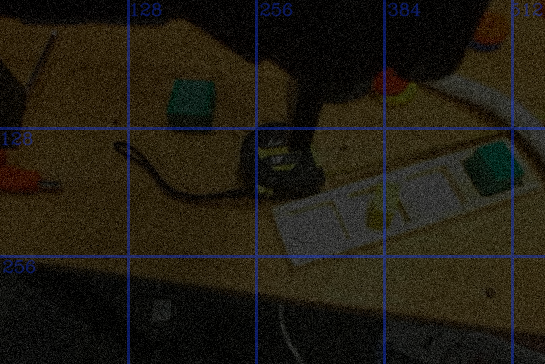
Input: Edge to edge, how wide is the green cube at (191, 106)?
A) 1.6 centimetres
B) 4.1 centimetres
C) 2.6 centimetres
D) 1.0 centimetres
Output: B
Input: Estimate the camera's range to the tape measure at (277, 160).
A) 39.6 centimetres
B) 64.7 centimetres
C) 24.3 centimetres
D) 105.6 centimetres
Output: A
